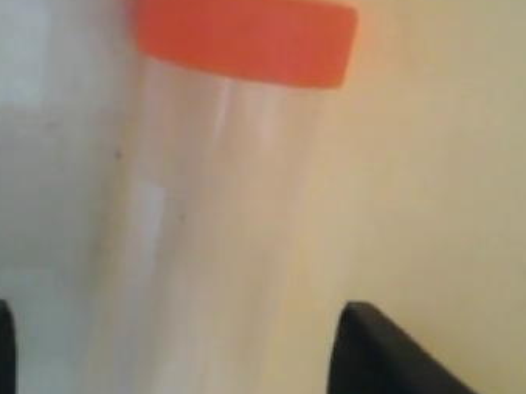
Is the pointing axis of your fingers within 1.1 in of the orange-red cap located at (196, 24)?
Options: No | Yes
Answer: No
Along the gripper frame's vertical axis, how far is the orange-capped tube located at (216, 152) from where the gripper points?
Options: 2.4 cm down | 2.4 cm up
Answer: 2.4 cm up
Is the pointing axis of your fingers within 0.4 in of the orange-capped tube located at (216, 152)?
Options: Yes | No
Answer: No
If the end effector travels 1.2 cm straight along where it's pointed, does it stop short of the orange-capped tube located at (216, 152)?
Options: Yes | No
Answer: Yes
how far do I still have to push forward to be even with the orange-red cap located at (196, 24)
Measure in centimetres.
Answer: 1.9 cm
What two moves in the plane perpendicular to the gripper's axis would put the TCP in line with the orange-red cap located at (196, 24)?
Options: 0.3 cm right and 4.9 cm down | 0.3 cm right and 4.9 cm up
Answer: 0.3 cm right and 4.9 cm up
